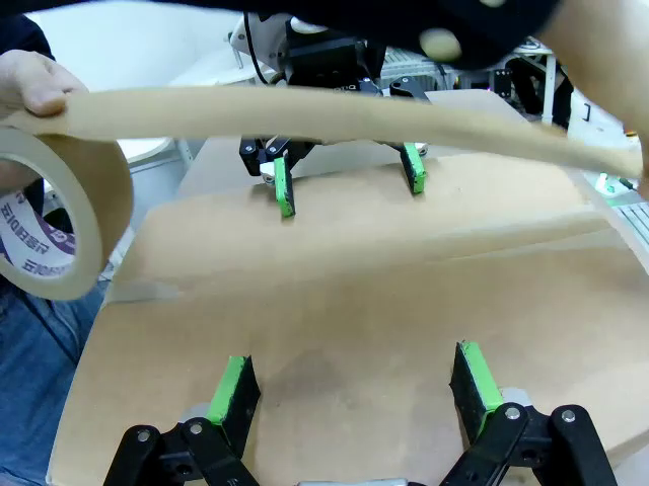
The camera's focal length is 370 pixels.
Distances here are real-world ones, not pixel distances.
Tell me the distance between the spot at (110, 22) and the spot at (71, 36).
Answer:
The distance is about 0.34 m.
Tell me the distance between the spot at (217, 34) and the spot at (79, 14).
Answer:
The distance is about 1.53 m.
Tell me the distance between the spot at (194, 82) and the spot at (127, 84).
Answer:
The distance is about 0.37 m.
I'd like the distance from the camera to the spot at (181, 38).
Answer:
Somewhere near 2.21 m.
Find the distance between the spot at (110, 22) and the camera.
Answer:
Estimated at 1.39 m.
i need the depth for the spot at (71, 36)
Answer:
Approximately 1.13 m.
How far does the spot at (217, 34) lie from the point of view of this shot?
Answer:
2.51 m or so.
